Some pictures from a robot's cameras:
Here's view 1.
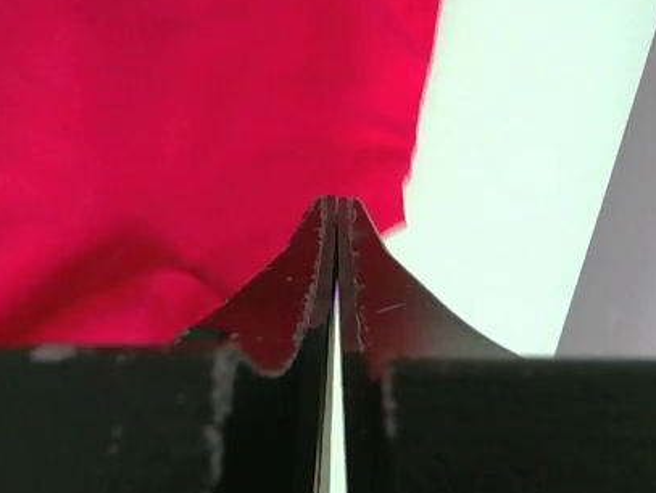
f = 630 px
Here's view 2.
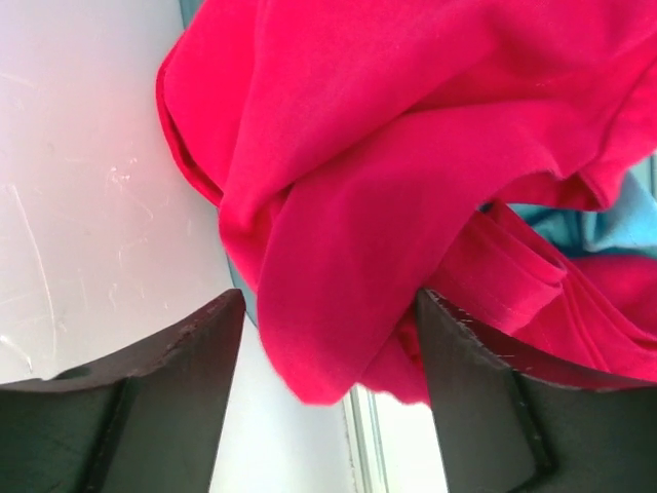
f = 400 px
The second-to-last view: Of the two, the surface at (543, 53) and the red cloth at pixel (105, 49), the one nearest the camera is the red cloth at pixel (105, 49).
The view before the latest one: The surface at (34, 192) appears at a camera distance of 21.6cm.
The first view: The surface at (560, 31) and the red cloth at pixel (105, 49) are 21.1cm apart.
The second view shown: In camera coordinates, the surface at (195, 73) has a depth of 23.4cm.
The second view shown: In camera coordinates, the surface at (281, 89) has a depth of 16.7cm.
